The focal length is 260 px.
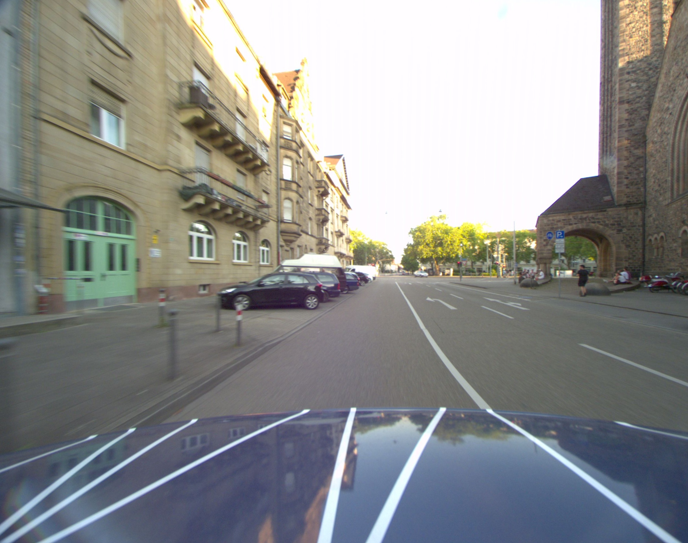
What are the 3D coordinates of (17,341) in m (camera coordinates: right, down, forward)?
(-6.47, 1.39, 5.48)

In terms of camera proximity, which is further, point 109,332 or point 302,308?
point 302,308

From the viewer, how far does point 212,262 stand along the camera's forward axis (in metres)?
13.9

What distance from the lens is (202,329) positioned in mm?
7175

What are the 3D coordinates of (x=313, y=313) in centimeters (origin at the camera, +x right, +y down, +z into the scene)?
(-119, 166, 1034)

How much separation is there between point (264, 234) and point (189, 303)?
9423 millimetres

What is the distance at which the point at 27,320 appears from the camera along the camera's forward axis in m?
7.12

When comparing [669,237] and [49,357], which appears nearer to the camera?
[49,357]

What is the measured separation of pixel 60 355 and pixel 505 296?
1836cm

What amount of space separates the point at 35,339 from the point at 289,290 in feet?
20.5

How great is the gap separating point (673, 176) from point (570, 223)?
22.8 ft

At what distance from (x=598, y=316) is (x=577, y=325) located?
2462 millimetres

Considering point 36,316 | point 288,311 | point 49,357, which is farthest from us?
point 288,311

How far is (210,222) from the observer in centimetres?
1344

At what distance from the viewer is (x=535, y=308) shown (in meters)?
10.7

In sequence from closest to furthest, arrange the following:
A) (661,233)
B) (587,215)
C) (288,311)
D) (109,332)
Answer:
(109,332)
(288,311)
(661,233)
(587,215)

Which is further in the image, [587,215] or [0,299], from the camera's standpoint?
[587,215]

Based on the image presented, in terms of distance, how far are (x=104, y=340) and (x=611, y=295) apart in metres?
21.0

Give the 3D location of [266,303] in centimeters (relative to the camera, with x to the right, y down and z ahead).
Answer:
(-286, 119, 992)

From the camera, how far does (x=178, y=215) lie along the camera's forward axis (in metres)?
11.5

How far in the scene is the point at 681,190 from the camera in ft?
56.1

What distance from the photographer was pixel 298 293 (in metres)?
10.3

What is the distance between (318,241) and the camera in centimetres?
3347
